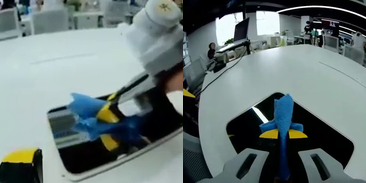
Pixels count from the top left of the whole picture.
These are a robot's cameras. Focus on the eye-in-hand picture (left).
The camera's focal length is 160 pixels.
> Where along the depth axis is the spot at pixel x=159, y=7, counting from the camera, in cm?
13.7 cm
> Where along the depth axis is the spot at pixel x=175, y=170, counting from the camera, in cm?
18.8 cm
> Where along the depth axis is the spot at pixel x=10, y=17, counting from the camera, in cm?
185.6 cm
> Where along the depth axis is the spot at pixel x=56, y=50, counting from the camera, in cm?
71.7 cm
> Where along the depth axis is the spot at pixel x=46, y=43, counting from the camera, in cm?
84.4 cm
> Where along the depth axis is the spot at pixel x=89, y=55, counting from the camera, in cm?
62.5 cm
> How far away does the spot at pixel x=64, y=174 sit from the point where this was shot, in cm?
20.1 cm
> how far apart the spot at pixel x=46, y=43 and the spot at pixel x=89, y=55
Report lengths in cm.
34.8 cm
